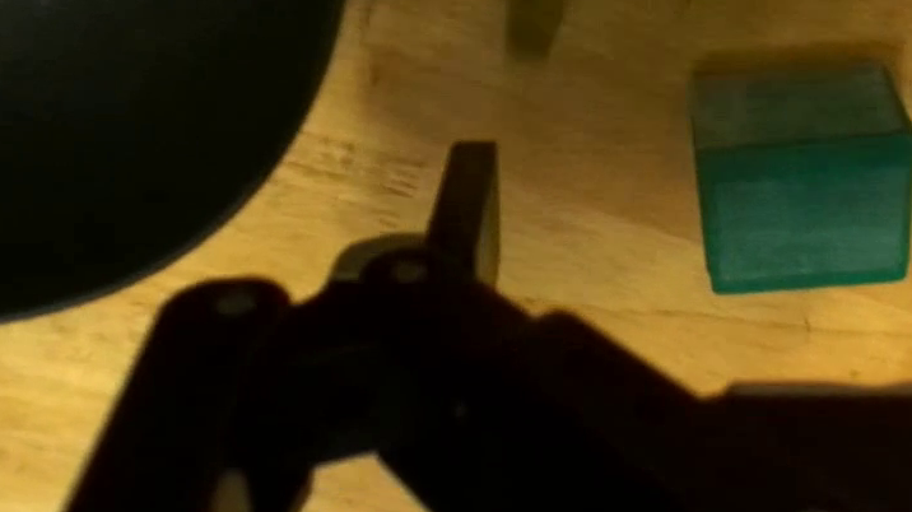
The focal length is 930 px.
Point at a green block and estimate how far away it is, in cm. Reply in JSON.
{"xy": [801, 129], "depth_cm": 16.5}
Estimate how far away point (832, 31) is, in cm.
18.2
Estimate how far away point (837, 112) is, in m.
0.167
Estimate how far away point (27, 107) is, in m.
0.169
